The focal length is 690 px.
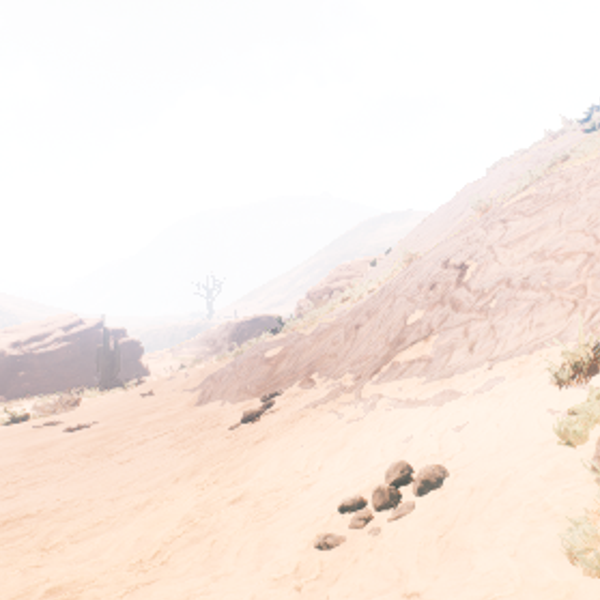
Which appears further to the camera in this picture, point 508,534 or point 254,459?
point 254,459

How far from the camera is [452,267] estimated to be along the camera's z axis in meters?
9.03

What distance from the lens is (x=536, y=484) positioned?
3.71 metres

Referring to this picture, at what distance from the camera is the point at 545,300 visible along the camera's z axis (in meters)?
6.50

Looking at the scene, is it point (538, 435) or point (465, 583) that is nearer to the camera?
point (465, 583)

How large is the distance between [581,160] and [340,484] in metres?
6.52

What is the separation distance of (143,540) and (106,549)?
0.27 metres

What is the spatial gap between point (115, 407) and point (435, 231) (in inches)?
343

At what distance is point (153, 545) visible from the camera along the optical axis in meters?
5.21

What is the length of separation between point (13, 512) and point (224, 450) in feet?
6.92

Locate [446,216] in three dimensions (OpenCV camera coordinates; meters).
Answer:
(3.75, -2.15, 16.82)

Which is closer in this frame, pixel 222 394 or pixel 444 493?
pixel 444 493

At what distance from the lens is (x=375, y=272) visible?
18046 mm

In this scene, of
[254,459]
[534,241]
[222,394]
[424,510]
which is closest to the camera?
[424,510]

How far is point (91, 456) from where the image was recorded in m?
11.2

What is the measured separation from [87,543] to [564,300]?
4.47 metres

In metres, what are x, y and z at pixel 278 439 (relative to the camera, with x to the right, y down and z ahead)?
(-0.15, 1.37, 7.40)

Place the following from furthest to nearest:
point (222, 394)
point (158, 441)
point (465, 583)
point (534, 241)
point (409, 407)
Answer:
point (222, 394) → point (158, 441) → point (534, 241) → point (409, 407) → point (465, 583)

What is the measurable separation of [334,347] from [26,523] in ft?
18.6

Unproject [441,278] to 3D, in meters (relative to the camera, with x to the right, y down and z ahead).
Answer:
(1.93, -0.31, 8.99)

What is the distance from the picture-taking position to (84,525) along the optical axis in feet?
21.1

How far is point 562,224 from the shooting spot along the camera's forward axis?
24.8ft

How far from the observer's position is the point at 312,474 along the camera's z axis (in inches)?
222
